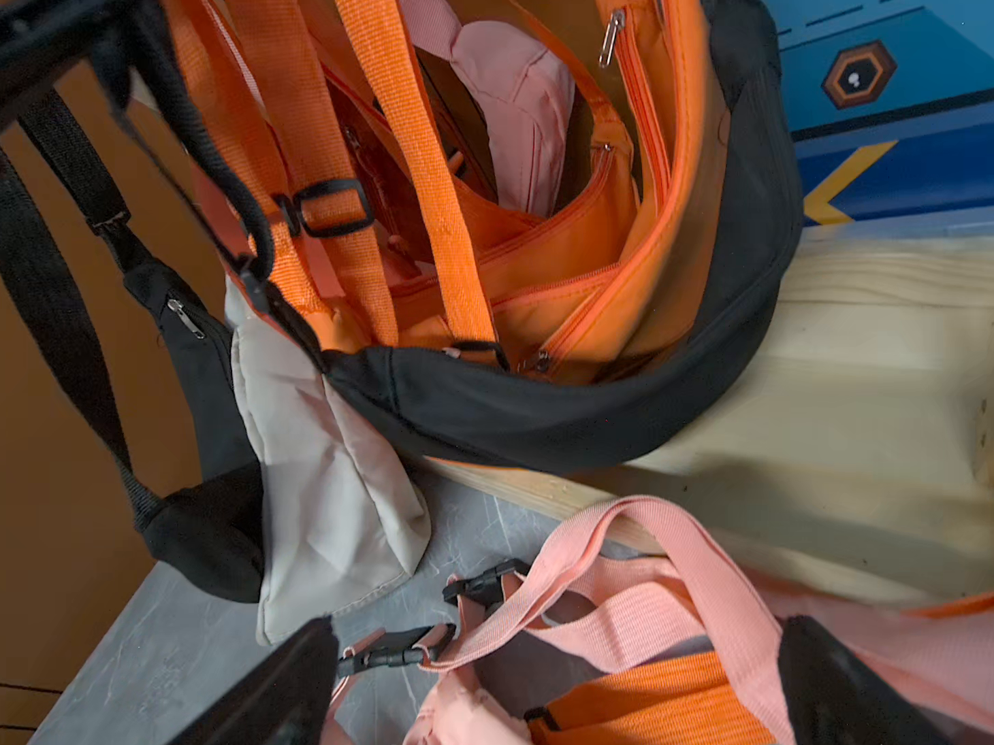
[request] Reading the picture as a north-up map, is the orange strap at (357, 9) further south than the pink strap at (738, 621)?
[reply] no
[request] Of the two upright gridlines in a rule-of-thirds overlay, which one, right or left, is closer to the pink bag at (978, 664)?
[reply] right
[request] Would tapping the pink bag at (978, 664) from the left move it closer to the middle of the image?
[reply] no
[request] Which direction, right or left, do you sweep the orange strap at (357, 9) to get it closer to the gripper, as the camera sees it?
[reply] right
[request] Starting at the pink strap at (738, 621) and applying the offset to the orange strap at (357, 9) twice, on which side of the orange strap at (357, 9) do you land, left or right?
[reply] left
